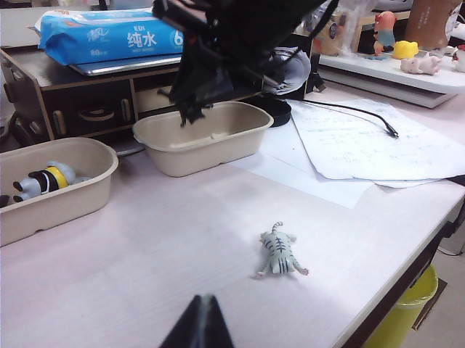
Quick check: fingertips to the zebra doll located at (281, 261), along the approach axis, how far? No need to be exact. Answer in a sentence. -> The approach-axis offset between the TCP and the zebra doll located at (281, 261) is 6 in.
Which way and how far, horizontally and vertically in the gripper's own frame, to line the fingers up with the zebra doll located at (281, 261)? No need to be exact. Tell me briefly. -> Move the gripper 2 in right and 5 in down.
